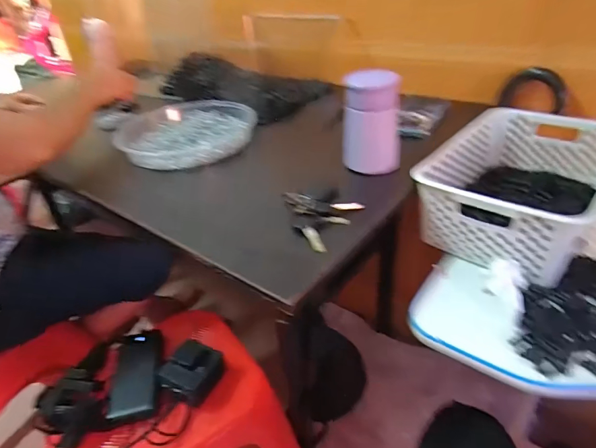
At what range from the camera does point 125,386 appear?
0.609m

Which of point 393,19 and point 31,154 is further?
point 393,19

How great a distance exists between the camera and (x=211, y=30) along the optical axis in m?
1.035

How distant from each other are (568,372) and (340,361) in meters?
0.456

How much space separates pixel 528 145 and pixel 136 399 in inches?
30.19

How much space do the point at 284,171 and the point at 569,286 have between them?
19.60 inches

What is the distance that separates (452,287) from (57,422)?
1.887ft

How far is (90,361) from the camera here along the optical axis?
642 mm

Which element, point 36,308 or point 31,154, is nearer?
point 31,154

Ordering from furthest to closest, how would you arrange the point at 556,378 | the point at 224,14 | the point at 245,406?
the point at 224,14 > the point at 245,406 > the point at 556,378

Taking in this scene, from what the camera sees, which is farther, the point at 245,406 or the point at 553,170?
the point at 553,170

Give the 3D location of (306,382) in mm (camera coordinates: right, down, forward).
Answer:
(18, 327, 818)

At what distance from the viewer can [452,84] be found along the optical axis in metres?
0.747

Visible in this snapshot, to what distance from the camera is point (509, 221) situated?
459 millimetres

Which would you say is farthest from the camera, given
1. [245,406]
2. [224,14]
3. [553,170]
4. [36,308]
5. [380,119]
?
[224,14]

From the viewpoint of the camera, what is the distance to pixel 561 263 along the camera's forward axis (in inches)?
18.81

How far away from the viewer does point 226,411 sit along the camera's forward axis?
0.594 m

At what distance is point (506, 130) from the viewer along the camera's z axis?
693mm

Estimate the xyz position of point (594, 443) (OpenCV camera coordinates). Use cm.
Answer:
(80.1, 59.2, 106.7)

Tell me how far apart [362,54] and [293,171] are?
326mm

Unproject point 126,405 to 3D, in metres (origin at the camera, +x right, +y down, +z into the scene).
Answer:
(-0.256, 0.271, 0.589)

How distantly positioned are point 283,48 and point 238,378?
2.607 ft

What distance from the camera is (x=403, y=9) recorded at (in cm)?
75.5
